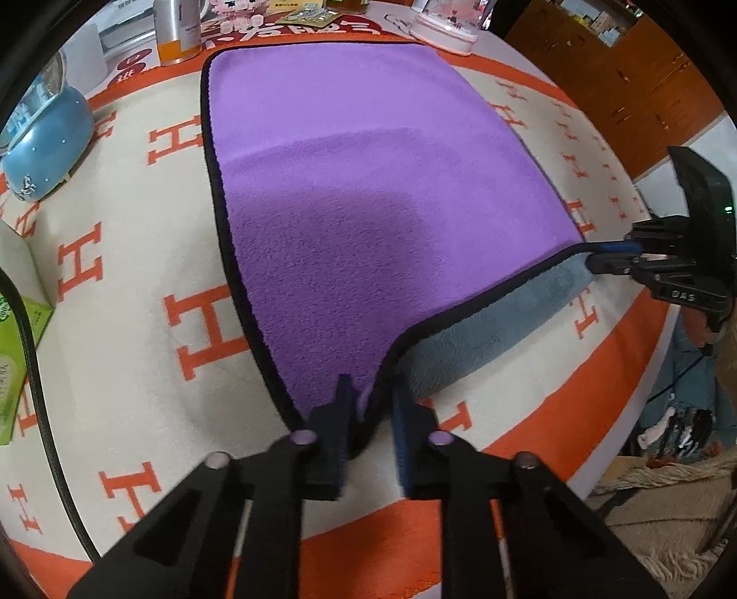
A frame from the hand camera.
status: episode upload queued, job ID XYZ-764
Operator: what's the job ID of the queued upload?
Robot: The job ID is XYZ-764.
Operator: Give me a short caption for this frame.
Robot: Two black grippers work on a purple cloth on a patterned tabletop.
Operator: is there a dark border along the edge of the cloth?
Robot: Yes, a black one.
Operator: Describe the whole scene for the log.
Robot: A purple cloth with black trim lies on a cream table covering with orange H shapes and an orange border, with one side folded to show a grey-blue underside. Black gripper jaws are at the bottom of the view, and another black gripper holds a corner at the right. Assorted items sit along the far and left edges of the table, with brown wooden cabinets in the background.
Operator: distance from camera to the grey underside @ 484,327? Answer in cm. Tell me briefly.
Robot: Depth: 14.4 centimetres.
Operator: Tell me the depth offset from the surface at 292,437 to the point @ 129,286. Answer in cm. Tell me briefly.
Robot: My estimate is 3.9 centimetres.
